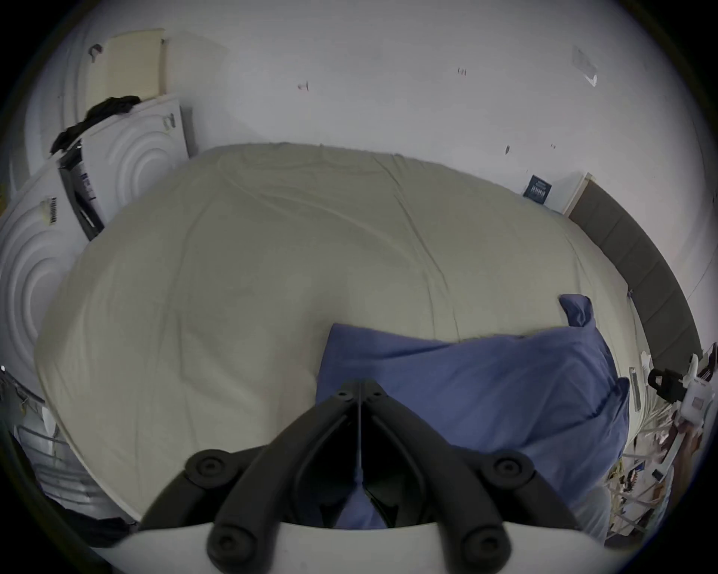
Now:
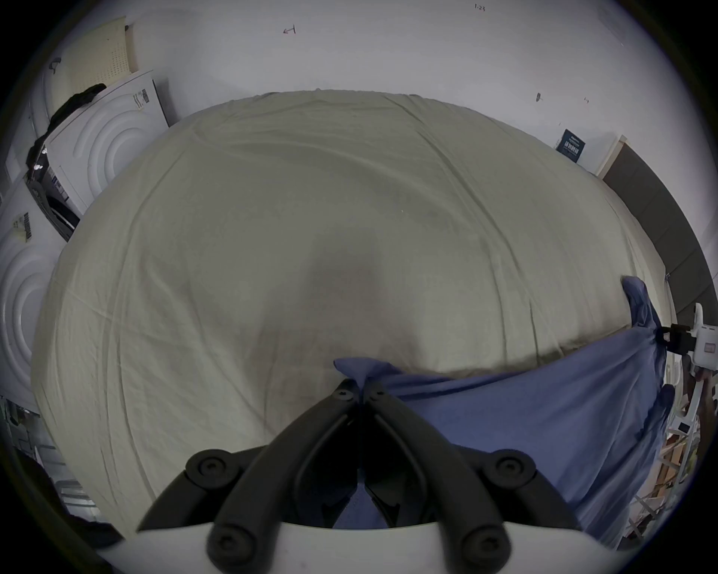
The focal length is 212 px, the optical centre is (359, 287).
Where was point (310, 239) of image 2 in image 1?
[325, 269]
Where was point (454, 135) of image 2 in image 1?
[423, 196]
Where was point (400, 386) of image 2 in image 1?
[375, 346]
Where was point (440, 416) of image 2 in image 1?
[399, 365]
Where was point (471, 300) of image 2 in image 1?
[417, 305]
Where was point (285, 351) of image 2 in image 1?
[313, 326]
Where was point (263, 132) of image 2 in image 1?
[284, 188]
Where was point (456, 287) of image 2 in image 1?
[408, 299]
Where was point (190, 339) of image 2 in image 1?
[249, 320]
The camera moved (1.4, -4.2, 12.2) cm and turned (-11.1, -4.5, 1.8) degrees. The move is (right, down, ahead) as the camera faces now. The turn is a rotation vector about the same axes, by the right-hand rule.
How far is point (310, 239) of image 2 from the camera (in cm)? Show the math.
Same point in image 1: (325, 269)
Lens distortion: small
Without the rotation = (325, 269) rotated by (11.1, 4.5, -1.8) degrees = (340, 228)
Shift in x = 340 − 310 = 30 px
Pixels from centre = 340 − 359 = -19 px
Depth = (focal length × move right − pixels from centre × move ahead) ÷ shift = (212 × 1.4 − (-19) × 12.2) ÷ 30 = (296.8 − (-231.8)) ÷ 30 = 528.6 ÷ 30 = 17.6 cm
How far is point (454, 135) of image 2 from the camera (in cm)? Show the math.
Same point in image 1: (423, 196)
Lens distortion: too large to triangulate
Estimated depth ≈ 30.9 cm
